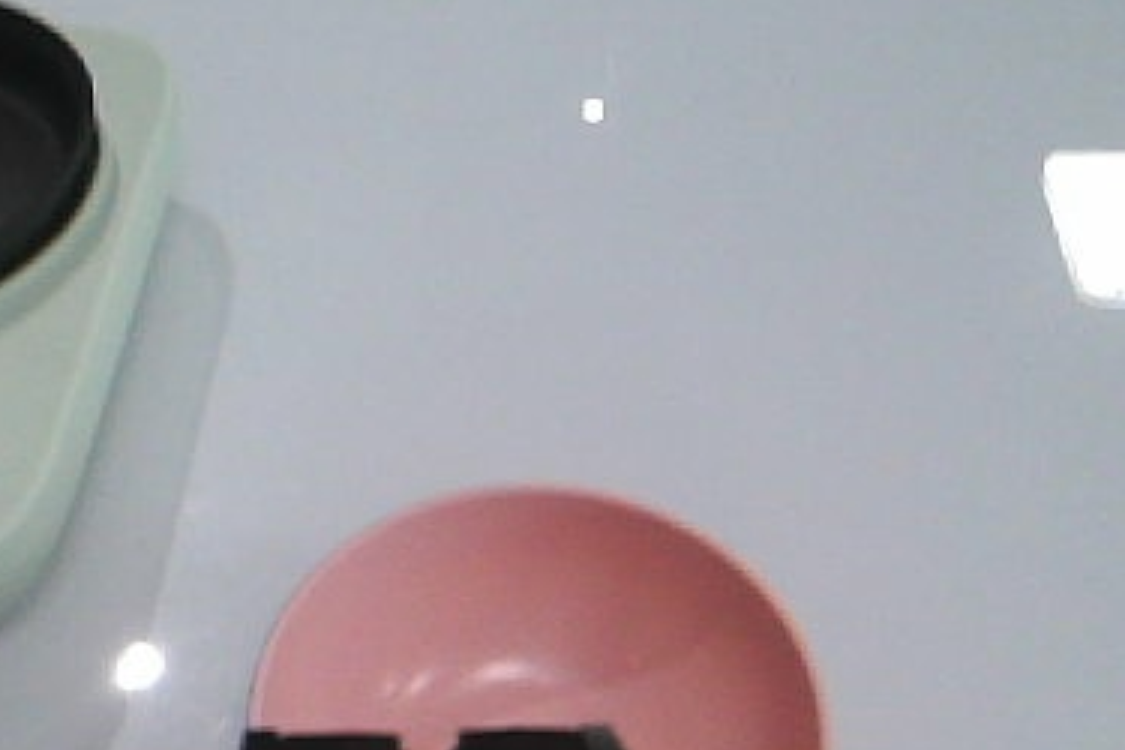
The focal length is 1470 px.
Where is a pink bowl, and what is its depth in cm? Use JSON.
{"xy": [514, 604], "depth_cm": 39.8}
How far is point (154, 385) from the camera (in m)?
0.500
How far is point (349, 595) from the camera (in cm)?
37.9
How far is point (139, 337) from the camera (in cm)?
51.5
